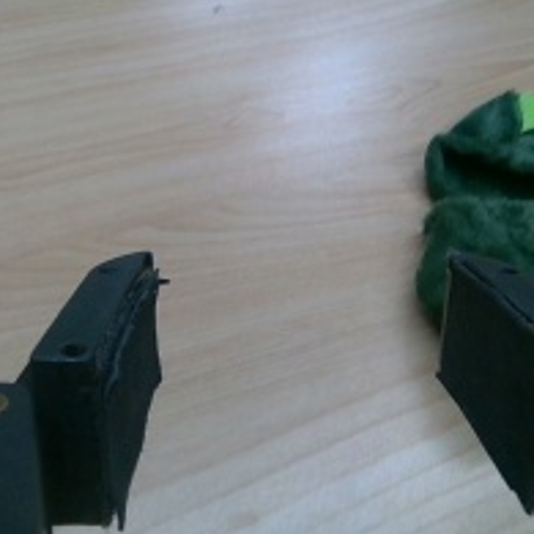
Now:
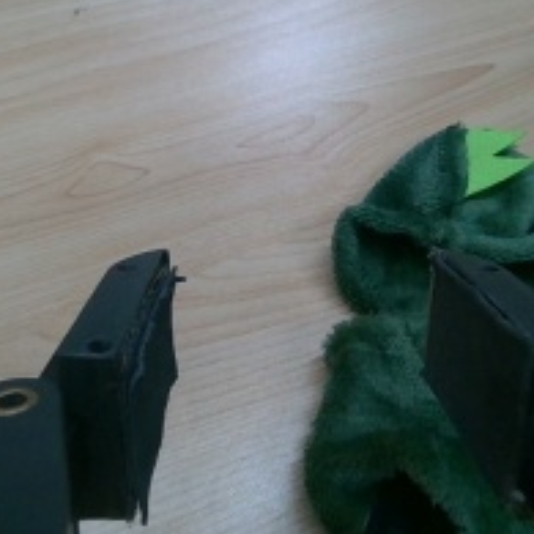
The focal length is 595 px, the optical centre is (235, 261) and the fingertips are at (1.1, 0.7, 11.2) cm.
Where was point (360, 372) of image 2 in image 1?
[452, 229]
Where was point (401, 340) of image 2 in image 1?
[480, 211]
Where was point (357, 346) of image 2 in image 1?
[450, 214]
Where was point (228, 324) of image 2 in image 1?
[347, 211]
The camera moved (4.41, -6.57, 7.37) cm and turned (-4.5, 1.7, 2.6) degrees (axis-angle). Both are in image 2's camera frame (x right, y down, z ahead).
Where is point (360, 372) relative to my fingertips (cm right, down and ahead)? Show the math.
Same point in image 1: (452, 229)
Lens distortion: small
With the camera's turn undone = (452, 229) rotated by (4.5, -1.7, -2.6) degrees = (431, 173)
Shift in y = 173 - 372 = -199 px
Pixels from centre = 173 - 261 = -88 px
Depth = (focal length * move down - pixels from centre * move ahead) / shift = (595 * (-6.57) - (-88) * 7.37) / (-199) = (-3909.15 - (-648.56)) / (-199) = -3260.59 / (-199) = 16.4 cm
Right of the camera = (x - centre x) * depth / focal length = (360 - 235) * 16.4 / 595 = 3.4 cm
Down from the camera = (y - centre y) * depth / focal length = (372 - 261) * 16.4 / 595 = 3.1 cm
From the fingertips = (right, down, depth) - fingertips = (3.4, 3.1, 16.4) - (1.1, 0.7, 11.2) = (2.3, 2.4, 5.2) cm
Between the fingers? no
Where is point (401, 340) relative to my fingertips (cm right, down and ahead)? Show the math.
Same point in image 1: (480, 211)
Lens distortion: small
With the camera's turn undone = (480, 211) rotated by (4.5, -1.7, -2.6) degrees = (458, 154)
Shift in y = 154 - 340 = -186 px
Pixels from centre = 154 - 261 = -107 px
Depth = (focal length * move down - pixels from centre * move ahead) / shift = (595 * (-6.57) - (-107) * 7.37) / (-186) = (-3909.15 - (-788.59)) / (-186) = -3120.56 / (-186) = 16.8 cm
Right of the camera = (x - centre x) * depth / focal length = (401 - 235) * 16.8 / 595 = 4.7 cm
Down from the camera = (y - centre y) * depth / focal length = (340 - 261) * 16.8 / 595 = 2.2 cm
From the fingertips = (right, down, depth) - fingertips = (4.7, 2.2, 16.8) - (1.1, 0.7, 11.2) = (3.6, 1.5, 5.6) cm
Between the fingers? no
